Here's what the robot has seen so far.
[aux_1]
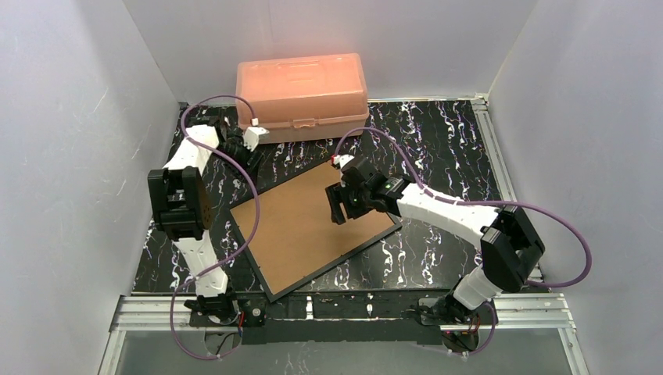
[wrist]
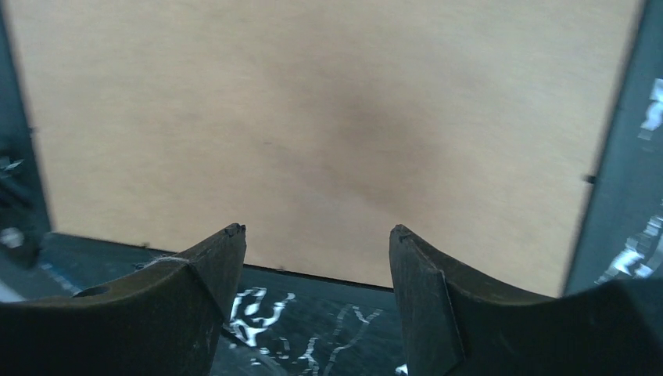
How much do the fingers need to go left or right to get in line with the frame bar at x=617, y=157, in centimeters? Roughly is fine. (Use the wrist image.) Right 17 cm.
